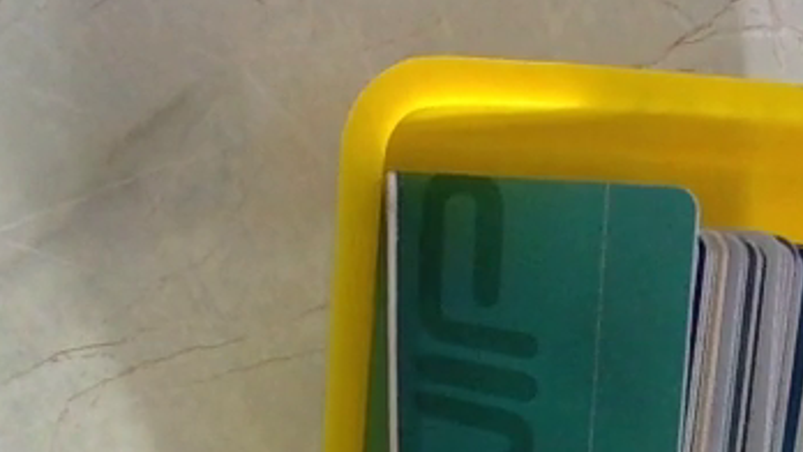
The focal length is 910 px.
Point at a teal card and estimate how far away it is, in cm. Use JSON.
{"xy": [541, 291], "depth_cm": 10.2}
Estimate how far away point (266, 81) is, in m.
0.137
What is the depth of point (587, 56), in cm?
15.0
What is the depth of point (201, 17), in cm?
13.3
